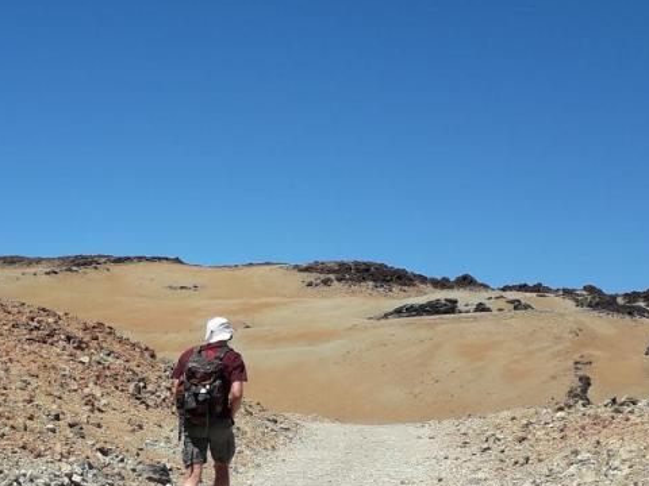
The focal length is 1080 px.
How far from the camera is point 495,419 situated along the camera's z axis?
2311 centimetres

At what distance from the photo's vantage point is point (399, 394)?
35.9 metres

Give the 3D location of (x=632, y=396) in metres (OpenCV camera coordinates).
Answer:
(8.88, 4.52, 31.98)

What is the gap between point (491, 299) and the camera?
5852 centimetres

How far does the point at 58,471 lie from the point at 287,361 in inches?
1188

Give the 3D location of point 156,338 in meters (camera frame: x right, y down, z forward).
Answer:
(-9.18, 5.22, 57.81)

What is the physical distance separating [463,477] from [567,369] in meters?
21.2

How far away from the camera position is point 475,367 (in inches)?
1475

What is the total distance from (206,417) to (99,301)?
2487 inches

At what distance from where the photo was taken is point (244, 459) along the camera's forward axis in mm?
17660

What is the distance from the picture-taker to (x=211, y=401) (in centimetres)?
1123

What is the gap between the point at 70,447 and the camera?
1388 centimetres

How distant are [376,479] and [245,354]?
94.6 feet

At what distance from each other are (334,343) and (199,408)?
112 feet

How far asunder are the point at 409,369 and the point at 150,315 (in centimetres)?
3143

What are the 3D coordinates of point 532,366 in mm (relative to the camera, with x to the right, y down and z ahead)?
(6897, 4210, 36659)

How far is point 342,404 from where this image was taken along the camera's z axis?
35435mm

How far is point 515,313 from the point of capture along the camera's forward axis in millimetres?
46491
